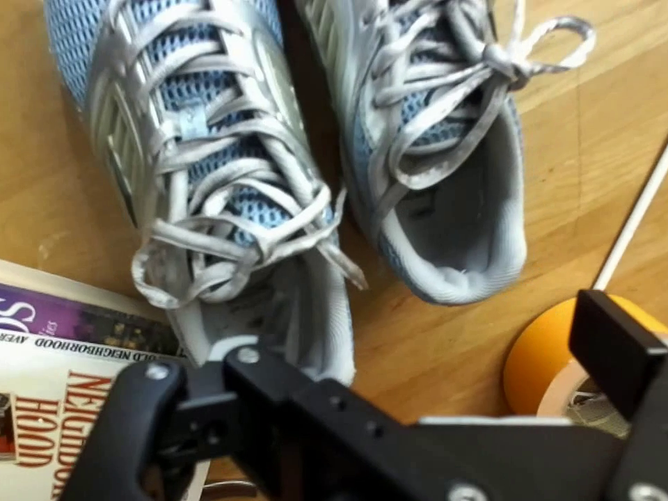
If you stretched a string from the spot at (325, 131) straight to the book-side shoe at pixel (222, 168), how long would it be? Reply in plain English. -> 12.7 centimeters or so.
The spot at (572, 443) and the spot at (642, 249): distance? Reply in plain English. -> ~31.9 centimeters
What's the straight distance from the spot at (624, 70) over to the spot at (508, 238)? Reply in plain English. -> 15.7 centimeters
